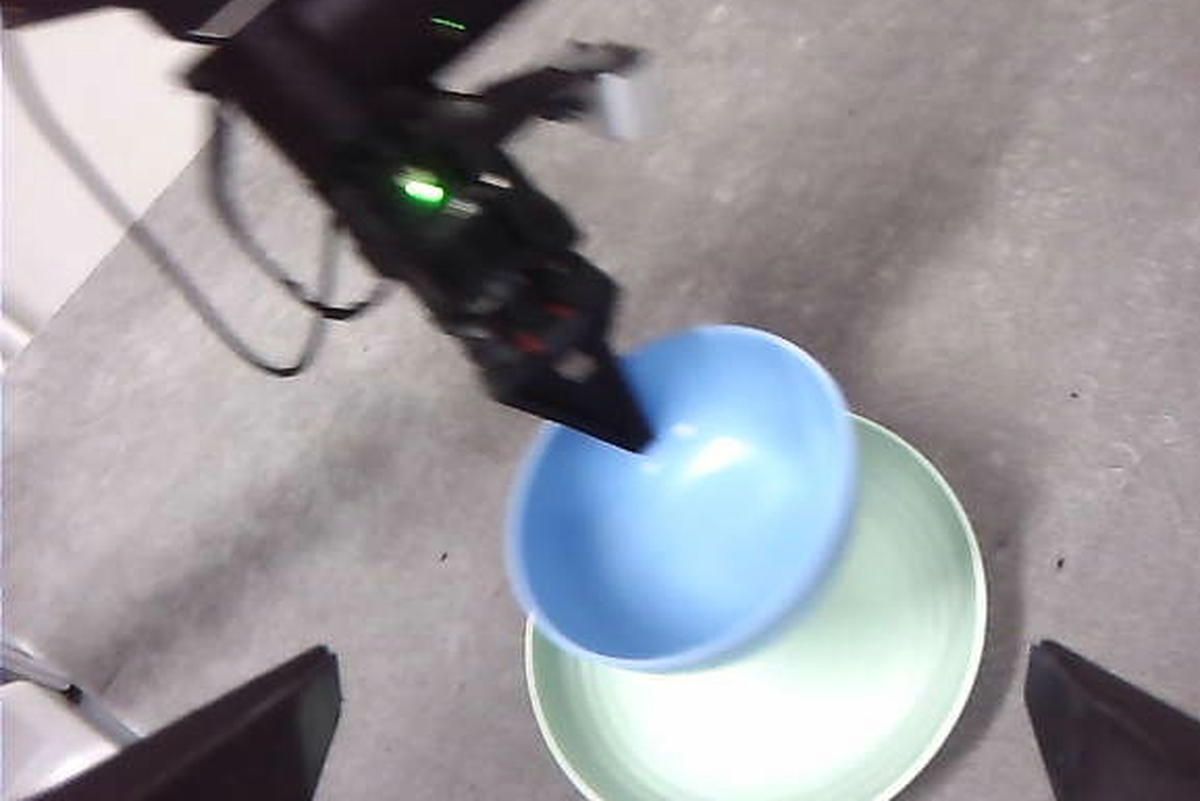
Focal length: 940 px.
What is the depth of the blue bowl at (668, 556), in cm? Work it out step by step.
True span: about 13.4 cm
Edges: (540, 630), (833, 380)
Span in pixels = sqrt((833 - 540)^2 + (630 - 380)^2) = 385 px
Depth = focal length * true span / span in pixels = 940 * 13.4 / 385 = 32.7 cm
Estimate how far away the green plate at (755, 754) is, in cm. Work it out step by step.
True span: about 18.6 cm
Edges: (580, 792), (976, 546)
Span in pixels = sqrt((976 - 580)^2 + (792 - 546)^2) = 466 px
Depth = focal length * true span / span in pixels = 940 * 18.6 / 466 = 37.5 cm
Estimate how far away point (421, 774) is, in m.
0.432
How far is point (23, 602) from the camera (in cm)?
58.6
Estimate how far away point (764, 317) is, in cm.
50.5
